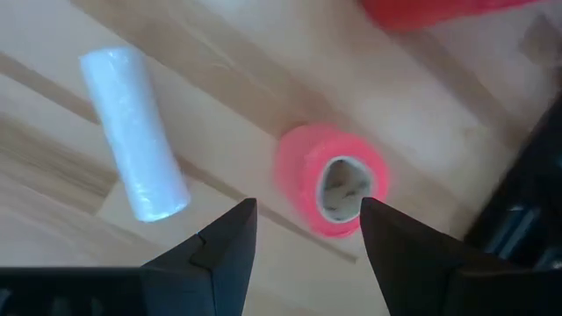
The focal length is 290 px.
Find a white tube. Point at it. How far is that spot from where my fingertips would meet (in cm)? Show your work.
Where the fingertips would meet: at (311, 208), depth ≈ 10.9 cm
White tube: at (114, 70), depth ≈ 12.4 cm
Forward = object depth - fingertip depth = 12.4 - 10.9 = 1.5 cm
Right of the fingertips ≈ -8.4 cm
Down from the fingertips ≈ -5.8 cm
Distance = sqrt(forward^2 + right^2 + down^2) = sqrt(1.5^2 + (-8.4)^2 + (-5.8)^2) = 10.3 cm
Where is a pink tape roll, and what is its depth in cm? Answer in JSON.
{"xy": [330, 167], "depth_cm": 12.6}
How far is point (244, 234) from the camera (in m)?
0.082
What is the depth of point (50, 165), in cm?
14.4
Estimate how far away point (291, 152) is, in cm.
15.3
